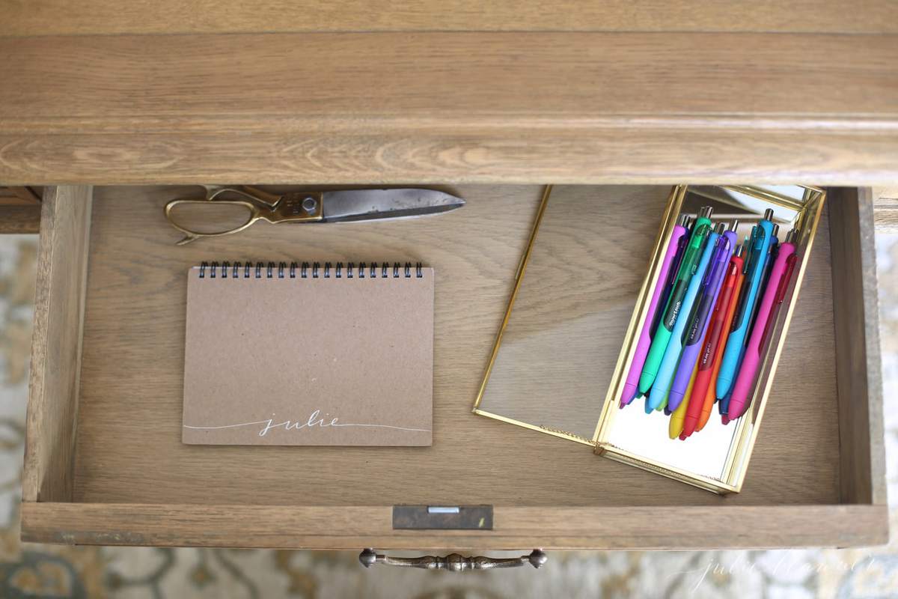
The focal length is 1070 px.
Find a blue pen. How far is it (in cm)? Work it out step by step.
Location: (744, 309)
Endpoints: (720, 411), (768, 208)
Size in pixels = √((768 - 720)² + (411 - 208)²) = 209 px
Physical size ≈ 14.3 cm
Depth = focal length × physical size / size in pixels = 1070 × 14.3 / 209 = 73.2 cm
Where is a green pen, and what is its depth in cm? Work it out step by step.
Location: (675, 299)
Endpoints: (641, 392), (708, 206)
Size in pixels = √((708 - 641)² + (392 - 206)²) = 198 px
Physical size ≈ 13.7 cm
Depth = focal length × physical size / size in pixels = 1070 × 13.7 / 198 = 74.0 cm
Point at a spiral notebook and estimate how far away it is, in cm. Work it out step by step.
Location: (309, 354)
Endpoints: (185, 357), (432, 352)
Size in pixels = √((432 - 185)² + (357 - 352)²) = 247 px
Physical size ≈ 17.4 cm
Depth = focal length × physical size / size in pixels = 1070 × 17.4 / 247 = 75.4 cm
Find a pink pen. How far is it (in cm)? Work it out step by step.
Location: (652, 310)
Endpoints: (622, 406), (685, 215)
Size in pixels = √((685 - 622)² + (406 - 215)²) = 201 px
Physical size ≈ 13.9 cm
Depth = focal length × physical size / size in pixels = 1070 × 13.9 / 201 = 74.0 cm
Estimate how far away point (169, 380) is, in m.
0.752
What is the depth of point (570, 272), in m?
0.758
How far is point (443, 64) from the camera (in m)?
0.641
